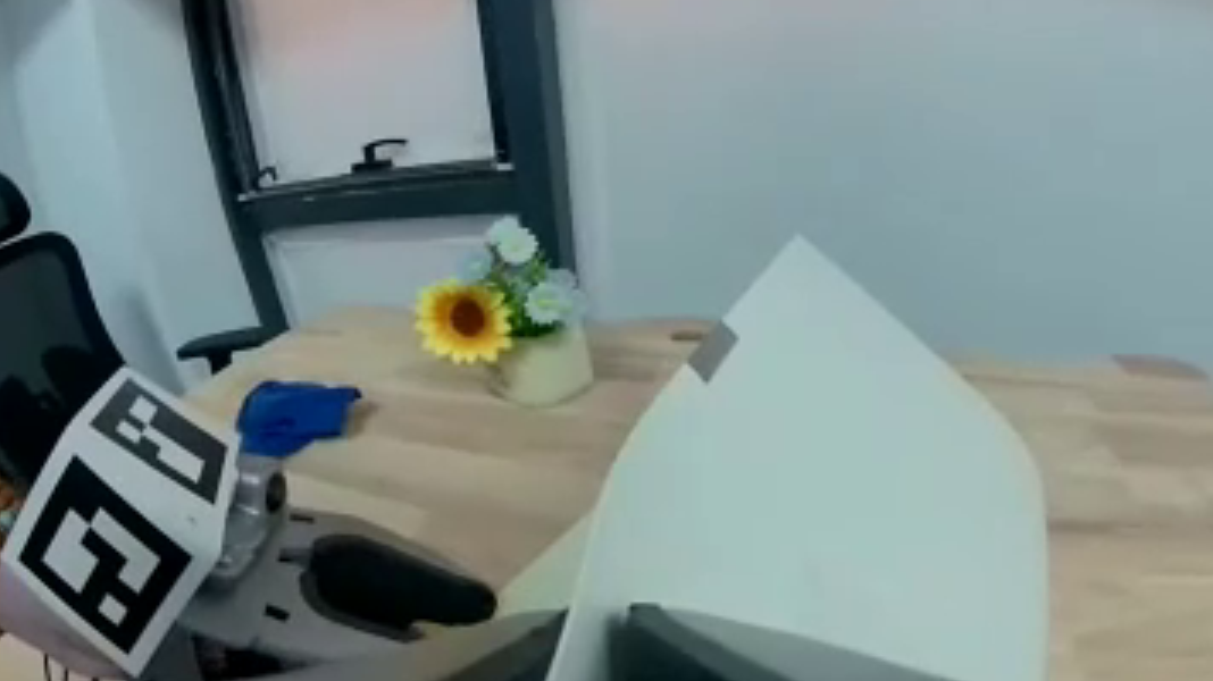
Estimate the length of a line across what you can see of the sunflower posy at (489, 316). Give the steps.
Actual size ~ 13.3 cm
Endpoints: (448, 356), (547, 262)
Size in pixels = sqrt((547 - 448)**2 + (356 - 262)**2) = 137 px
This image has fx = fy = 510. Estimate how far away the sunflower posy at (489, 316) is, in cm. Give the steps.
Distance = focal length * actual size / size in pixels = 510 * 13.3 / 137 = 49.5 cm
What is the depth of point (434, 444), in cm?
48.1
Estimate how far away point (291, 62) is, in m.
0.965
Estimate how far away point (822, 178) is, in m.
0.830
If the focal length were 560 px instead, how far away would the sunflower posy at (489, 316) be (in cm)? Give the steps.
Distance = focal length * actual size / size in pixels = 560 * 13.3 / 137 = 54.4 cm
